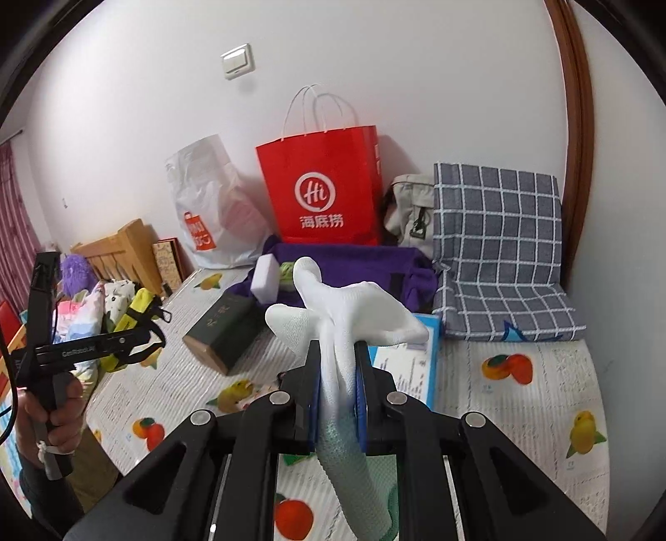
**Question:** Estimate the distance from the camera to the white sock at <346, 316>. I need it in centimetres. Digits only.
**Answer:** 11.1

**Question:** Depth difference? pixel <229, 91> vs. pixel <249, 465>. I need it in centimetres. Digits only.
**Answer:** 43.8

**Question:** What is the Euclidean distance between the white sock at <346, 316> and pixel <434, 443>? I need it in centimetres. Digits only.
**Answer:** 6.6

